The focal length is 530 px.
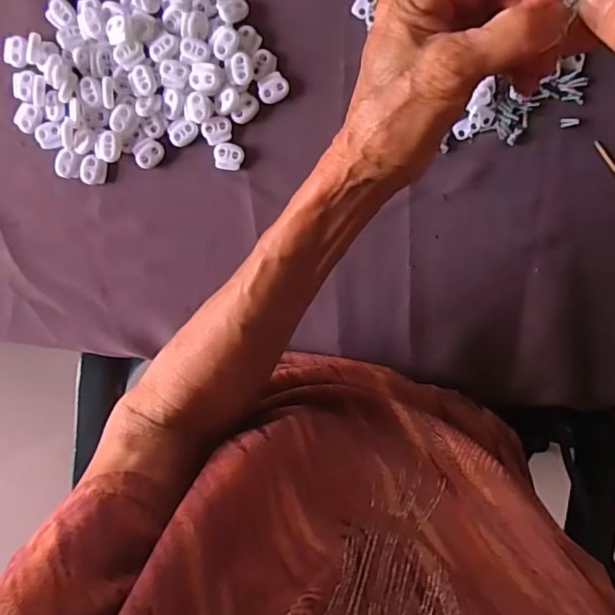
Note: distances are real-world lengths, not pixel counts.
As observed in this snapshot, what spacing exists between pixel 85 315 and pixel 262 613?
0.280 meters

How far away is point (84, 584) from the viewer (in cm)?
19.7

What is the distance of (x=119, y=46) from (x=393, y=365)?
31.0 cm

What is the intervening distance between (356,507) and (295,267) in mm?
138

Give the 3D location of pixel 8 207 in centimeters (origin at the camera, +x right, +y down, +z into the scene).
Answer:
(-23.4, -7.8, 41.4)

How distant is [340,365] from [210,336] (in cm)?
12.7

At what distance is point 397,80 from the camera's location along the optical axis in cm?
22.9

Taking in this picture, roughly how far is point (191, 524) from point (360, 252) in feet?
0.780

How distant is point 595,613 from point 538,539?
43 millimetres

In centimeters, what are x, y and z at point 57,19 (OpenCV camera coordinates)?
(-18.3, -21.0, 38.3)

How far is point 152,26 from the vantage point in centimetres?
37.6

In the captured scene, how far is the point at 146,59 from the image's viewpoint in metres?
0.382

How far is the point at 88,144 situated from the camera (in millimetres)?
396

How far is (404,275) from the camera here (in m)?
0.405

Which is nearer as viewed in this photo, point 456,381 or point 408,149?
point 408,149

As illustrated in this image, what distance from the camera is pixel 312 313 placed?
414 millimetres

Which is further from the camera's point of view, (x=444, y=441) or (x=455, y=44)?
(x=444, y=441)

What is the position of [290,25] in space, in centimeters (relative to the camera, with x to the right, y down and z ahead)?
(-1.2, -20.5, 38.1)

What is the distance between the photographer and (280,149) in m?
0.396

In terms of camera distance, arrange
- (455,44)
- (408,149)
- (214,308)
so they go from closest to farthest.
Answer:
(455,44), (408,149), (214,308)

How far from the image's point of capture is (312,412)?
1.151ft

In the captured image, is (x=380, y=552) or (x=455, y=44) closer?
(x=455, y=44)

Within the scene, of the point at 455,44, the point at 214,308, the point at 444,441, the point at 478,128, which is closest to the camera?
the point at 455,44
